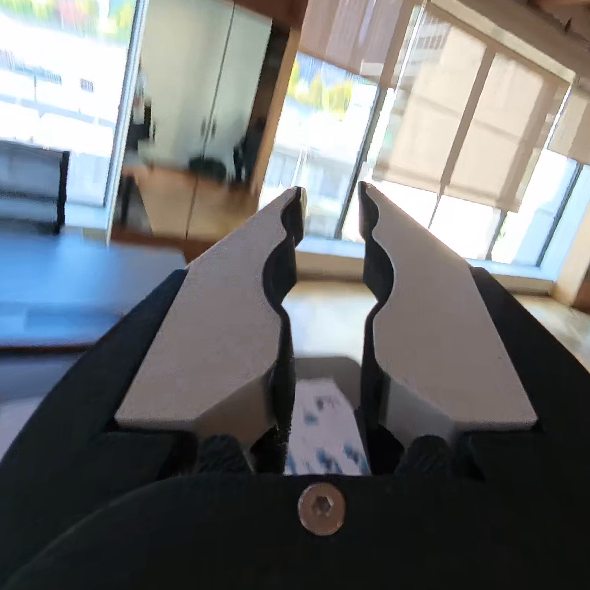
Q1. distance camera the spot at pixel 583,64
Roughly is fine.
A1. Close to 373 centimeters.

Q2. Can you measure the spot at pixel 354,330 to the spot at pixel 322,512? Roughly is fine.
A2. Roughly 328 centimeters in a straight line.

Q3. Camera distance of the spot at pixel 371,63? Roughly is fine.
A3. Maybe 342 centimeters.

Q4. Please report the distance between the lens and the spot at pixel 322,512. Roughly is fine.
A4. It's 6 centimeters away.

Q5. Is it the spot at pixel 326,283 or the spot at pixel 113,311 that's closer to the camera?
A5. The spot at pixel 113,311 is nearer the lens.

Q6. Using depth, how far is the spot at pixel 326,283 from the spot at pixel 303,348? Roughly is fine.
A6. About 136 centimeters, straight-line.

